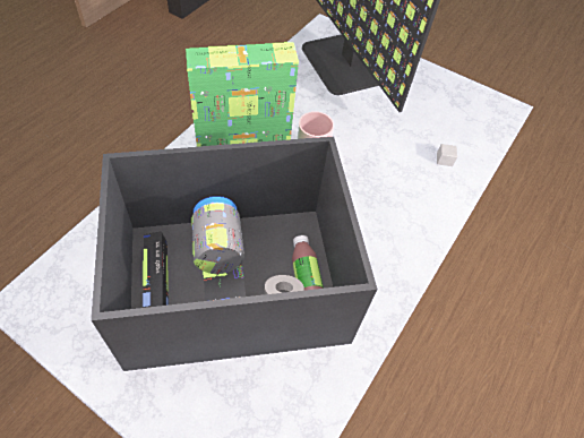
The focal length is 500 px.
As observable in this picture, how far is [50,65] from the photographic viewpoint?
2253mm

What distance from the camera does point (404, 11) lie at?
1.02m

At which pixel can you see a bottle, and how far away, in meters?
(306, 264), 0.937 meters

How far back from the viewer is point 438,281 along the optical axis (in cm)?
177.0

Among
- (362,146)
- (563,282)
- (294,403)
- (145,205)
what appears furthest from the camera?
(563,282)

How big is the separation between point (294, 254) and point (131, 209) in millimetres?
326

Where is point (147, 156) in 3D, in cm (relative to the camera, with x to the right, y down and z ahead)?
(-24.6, -10.6, 84.0)

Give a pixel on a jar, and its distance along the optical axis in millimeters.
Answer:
(216, 235), 820 millimeters

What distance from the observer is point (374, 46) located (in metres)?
1.17

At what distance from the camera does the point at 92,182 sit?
6.222 ft

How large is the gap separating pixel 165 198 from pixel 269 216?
22.2 centimetres

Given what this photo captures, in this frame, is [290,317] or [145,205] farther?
[145,205]

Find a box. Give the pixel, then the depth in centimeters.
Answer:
[155,271], 90.9 centimeters

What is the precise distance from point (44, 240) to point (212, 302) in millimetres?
1295

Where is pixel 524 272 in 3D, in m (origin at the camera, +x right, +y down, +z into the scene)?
(0.816, 0.186, 1.817)

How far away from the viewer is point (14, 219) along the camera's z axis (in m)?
1.78

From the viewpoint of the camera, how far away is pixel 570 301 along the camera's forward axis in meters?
1.76

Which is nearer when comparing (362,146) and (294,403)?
(294,403)

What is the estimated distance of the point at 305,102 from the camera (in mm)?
1252

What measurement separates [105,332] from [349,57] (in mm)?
942

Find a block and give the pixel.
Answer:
(447, 155)
